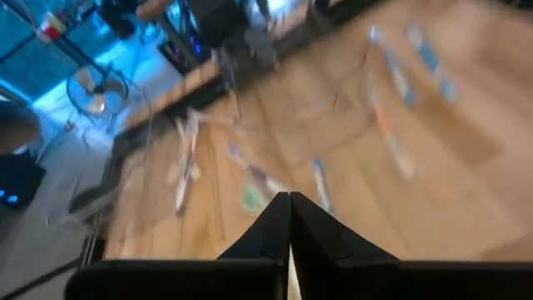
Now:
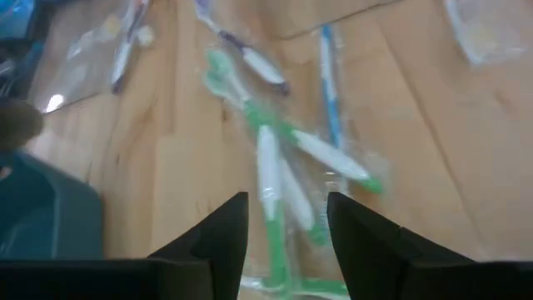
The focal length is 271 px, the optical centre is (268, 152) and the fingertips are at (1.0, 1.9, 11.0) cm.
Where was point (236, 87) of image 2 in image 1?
[263, 205]
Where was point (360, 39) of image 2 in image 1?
[339, 165]
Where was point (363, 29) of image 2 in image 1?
[340, 158]
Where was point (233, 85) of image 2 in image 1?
[261, 203]
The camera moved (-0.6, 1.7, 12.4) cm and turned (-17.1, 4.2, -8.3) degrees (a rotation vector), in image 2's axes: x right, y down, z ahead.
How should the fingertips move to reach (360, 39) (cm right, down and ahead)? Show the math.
In image 1: (339, 165)
Lens distortion: small
With the camera's turn undone = (339, 165) rotated by (17.1, -4.2, 8.3) degrees = (323, 92)
Shift in y = 92 - 39 = 53 px
Pixels from centre = 92 - 152 = -60 px
Depth = (focal length · move down - pixels from centre · move ahead) / shift = (271 · 1.7 - (-60) · 12.4) / 53 = (460.7 - (-744)) / 53 = 1204.7 / 53 = 22.7 cm
Right of the camera = (x - centre x) · depth / focal length = (360 - 268) · 22.7 / 271 = 7.7 cm
Down from the camera = (y - centre y) · depth / focal length = (39 - 152) · 22.7 / 271 = -9.5 cm
From the fingertips = (right, down, depth) - fingertips = (7.7, -9.5, 22.7) - (1.0, 1.9, 11.0) = (6.7, -11.4, 11.7) cm
Would the fingertips close on that exact spot? no
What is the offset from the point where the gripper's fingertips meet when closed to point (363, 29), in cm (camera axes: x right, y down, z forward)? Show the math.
In image 1: (340, 158)
Lens distortion: small
With the camera's turn undone = (340, 158) rotated by (17.1, -4.2, 8.3) degrees = (325, 85)
Shift in y = 85 - 29 = 56 px
Pixels from centre = 85 - 152 = -67 px
Depth = (focal length · move down - pixels from centre · move ahead) / shift = (271 · 1.7 - (-67) · 12.4) / 56 = (460.7 - (-830.8)) / 56 = 1291.5 / 56 = 23.1 cm
Right of the camera ≈ 8.2 cm
Down from the camera ≈ -10.5 cm
From the fingertips = (right, down, depth) - fingertips = (8.2, -10.5, 23.1) - (1.0, 1.9, 11.0) = (7.2, -12.4, 12.1) cm
Would the fingertips close on that exact spot? no
